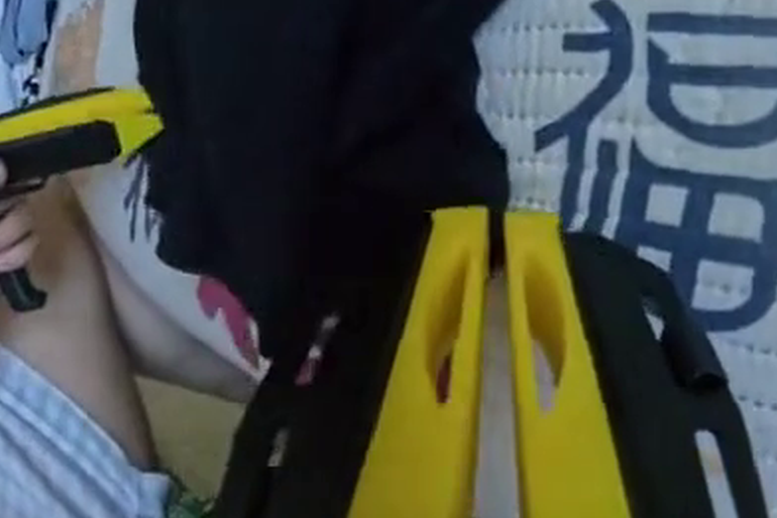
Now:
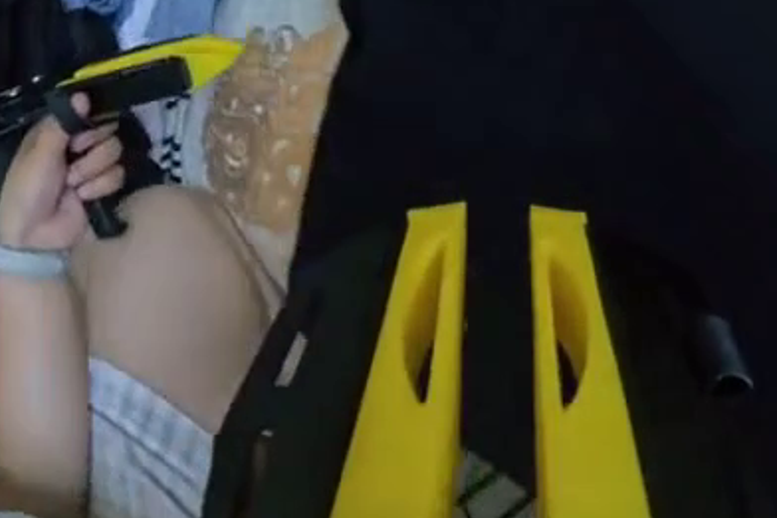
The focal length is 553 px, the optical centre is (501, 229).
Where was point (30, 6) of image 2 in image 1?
out of view
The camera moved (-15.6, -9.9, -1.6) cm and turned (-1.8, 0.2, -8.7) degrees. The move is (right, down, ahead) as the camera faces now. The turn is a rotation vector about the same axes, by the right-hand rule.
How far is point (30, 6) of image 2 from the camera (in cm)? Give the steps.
Match in image 1: out of view, so can't triangulate
Depth ≈ 30.5 cm
